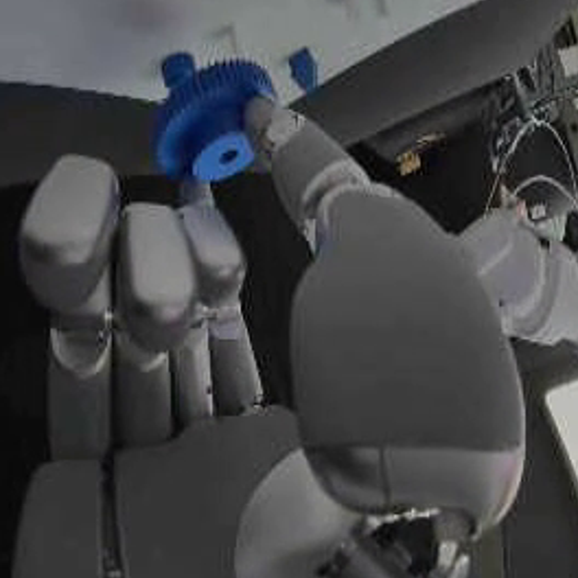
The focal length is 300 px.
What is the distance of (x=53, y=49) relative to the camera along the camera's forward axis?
0.093m

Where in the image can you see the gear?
[211, 121]

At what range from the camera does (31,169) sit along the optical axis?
0.190 meters

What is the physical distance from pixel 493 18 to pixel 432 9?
116 millimetres

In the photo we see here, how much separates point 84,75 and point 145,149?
0.147 meters

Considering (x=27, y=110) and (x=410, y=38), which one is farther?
(x=410, y=38)

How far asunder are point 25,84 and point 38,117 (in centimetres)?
3.9

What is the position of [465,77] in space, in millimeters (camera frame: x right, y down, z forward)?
(309, -276, 402)

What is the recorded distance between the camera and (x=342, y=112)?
400 mm

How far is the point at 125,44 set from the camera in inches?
4.63

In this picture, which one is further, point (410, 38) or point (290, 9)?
point (410, 38)

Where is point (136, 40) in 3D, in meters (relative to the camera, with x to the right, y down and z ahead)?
(-0.080, -0.104, 0.119)

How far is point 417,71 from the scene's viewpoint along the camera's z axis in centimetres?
32.3

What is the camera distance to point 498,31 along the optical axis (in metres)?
0.249

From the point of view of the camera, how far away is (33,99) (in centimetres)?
11.9

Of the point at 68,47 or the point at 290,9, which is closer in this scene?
the point at 68,47

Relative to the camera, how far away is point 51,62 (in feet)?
0.327

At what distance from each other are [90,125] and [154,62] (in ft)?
0.267
